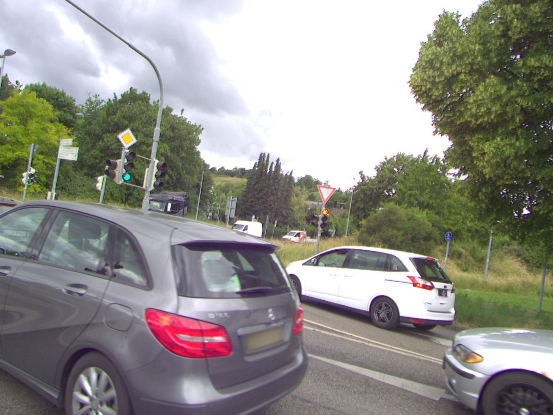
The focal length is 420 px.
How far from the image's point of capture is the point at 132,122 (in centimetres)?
5667

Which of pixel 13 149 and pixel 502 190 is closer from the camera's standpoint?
pixel 502 190

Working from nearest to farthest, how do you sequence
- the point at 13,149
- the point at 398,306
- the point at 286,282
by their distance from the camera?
the point at 286,282, the point at 398,306, the point at 13,149

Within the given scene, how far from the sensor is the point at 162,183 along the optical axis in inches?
485

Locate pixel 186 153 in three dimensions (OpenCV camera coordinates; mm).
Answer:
(-13511, -7789, 62145)

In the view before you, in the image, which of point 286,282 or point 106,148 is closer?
point 286,282

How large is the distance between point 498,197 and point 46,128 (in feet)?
169

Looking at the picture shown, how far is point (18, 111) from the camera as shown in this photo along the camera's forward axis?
4744 cm

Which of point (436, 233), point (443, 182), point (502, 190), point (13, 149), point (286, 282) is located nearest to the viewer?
point (286, 282)

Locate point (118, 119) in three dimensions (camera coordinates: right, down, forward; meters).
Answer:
(-21.10, -11.22, 55.18)

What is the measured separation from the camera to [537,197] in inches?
433

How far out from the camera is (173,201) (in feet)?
108

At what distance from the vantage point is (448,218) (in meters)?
33.7

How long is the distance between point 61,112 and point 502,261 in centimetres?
5960

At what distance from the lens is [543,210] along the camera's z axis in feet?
34.7

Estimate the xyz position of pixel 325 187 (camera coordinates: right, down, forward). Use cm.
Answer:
(207, -79, 1808)

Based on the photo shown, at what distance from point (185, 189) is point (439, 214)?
1556 inches

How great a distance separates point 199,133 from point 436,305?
57.5 m

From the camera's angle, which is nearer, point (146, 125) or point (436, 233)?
point (436, 233)

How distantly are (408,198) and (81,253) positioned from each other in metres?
33.1

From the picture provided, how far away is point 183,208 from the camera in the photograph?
3381 cm

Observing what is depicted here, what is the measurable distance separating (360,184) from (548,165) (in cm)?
3506

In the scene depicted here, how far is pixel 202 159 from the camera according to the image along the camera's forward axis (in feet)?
244
